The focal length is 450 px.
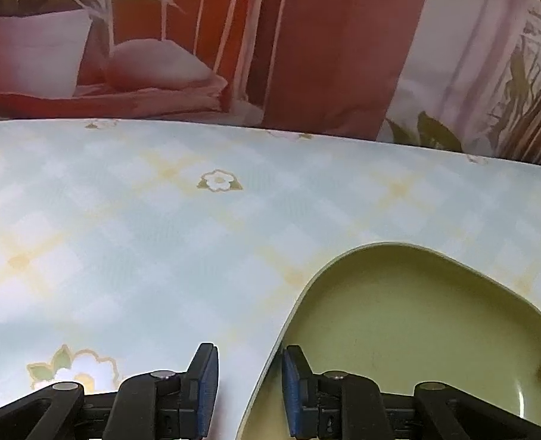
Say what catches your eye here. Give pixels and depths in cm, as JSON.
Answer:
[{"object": "potted plant", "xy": [18, 25], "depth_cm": 30.8}, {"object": "green rounded-square plate", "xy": [411, 341], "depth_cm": 18.9}, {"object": "table", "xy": [77, 252], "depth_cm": 23.4}]

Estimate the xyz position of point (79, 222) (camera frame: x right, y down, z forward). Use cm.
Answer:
(-11.3, 0.1, 24.7)

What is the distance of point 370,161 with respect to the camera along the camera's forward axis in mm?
324

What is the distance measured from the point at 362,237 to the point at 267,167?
8.0cm

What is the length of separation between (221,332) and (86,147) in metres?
0.17

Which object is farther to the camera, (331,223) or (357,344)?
(331,223)

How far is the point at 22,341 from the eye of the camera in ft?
0.64

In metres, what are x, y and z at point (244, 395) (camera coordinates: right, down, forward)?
(-0.012, 0.082, 0.197)

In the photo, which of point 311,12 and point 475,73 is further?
point 475,73

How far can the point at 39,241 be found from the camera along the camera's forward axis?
0.768ft

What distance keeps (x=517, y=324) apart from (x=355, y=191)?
14.5cm

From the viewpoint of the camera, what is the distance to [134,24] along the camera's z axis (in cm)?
32.4

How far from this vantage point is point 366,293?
19.4 centimetres

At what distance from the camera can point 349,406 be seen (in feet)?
0.29

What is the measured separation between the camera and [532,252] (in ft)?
0.93

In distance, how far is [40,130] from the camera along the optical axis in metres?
0.30

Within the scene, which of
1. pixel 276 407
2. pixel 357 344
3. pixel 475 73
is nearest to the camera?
pixel 276 407

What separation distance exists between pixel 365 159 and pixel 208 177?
11.9 cm
